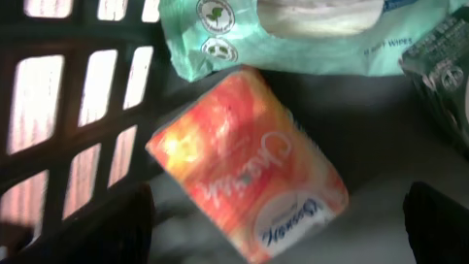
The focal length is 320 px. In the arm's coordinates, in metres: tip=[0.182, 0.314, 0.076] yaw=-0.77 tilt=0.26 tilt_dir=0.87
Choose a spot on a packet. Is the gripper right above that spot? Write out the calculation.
Packet: pixel (255, 175)
Where the gripper would land: (275, 158)
Error right in the picture ≈ -0.008 m
Error up in the picture ≈ -0.006 m
Picture right, in the arm's axes = (cos(yaw), sin(yaw)) = (cos(-0.77), sin(-0.77)) = (0.718, -0.696)
Picture up, in the arm's axes = (-sin(yaw), cos(yaw)) = (0.696, 0.718)
Move = error right × picture right + error up × picture up = -0.008 × (0.718, -0.696) + (-0.006) × (0.696, 0.718) = (-0.010, 0.001) m
New position = tip + move = (0.182, 0.314) + (-0.010, 0.001) = (0.172, 0.315) m
Length of the move = √((-0.010)² + 0.001²) = 0.010 m
Lined up (within 0.02 m)? 0.010 < 0.02, so yes
